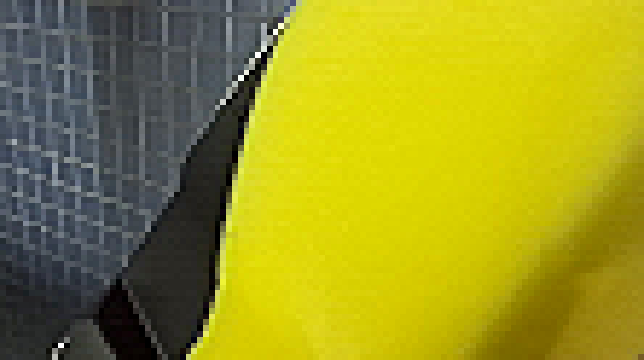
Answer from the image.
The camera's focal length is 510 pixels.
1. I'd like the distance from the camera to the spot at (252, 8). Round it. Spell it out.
Sixty-one centimetres
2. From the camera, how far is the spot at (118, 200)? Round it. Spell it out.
Seventy-nine centimetres
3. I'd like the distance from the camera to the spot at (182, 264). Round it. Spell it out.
Forty-four centimetres
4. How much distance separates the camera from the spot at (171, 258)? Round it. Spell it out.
Forty-five centimetres
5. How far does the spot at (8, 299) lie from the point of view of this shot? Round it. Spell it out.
One hundred three centimetres
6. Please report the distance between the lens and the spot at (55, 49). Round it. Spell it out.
Seventy-seven centimetres
